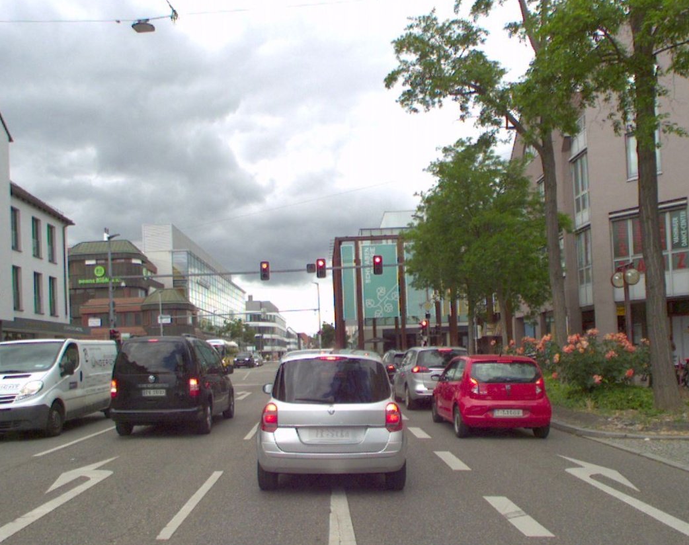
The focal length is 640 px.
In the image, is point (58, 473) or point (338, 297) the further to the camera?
point (338, 297)

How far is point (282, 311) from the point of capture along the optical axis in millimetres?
65183

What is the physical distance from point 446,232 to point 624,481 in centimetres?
1772

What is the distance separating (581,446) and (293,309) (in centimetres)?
5597

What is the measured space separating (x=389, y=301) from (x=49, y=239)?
34.9m

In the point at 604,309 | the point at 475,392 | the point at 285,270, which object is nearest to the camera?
the point at 475,392

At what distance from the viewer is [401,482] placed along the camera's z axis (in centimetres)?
688

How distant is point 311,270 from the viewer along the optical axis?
34.9m

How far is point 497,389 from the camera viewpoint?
11.0 meters

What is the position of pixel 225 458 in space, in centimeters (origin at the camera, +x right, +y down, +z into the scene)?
(-174, 266, 890)

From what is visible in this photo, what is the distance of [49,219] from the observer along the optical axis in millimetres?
38852

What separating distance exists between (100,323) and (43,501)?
7105 cm

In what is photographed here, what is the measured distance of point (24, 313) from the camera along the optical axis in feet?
113

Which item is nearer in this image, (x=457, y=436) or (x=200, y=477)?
(x=200, y=477)

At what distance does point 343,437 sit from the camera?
663cm

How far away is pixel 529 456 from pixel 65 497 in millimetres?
6129

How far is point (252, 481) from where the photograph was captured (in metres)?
7.26

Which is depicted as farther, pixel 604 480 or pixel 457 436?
pixel 457 436

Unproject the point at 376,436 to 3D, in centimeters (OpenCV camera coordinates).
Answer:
(33, 172, 662)

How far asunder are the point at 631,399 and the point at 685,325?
18335mm

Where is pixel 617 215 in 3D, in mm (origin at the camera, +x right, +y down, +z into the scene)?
(12187, -2380, 29923)

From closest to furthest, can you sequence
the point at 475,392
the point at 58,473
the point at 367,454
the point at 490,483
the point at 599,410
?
the point at 367,454, the point at 490,483, the point at 58,473, the point at 475,392, the point at 599,410

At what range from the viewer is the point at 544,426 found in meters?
11.1
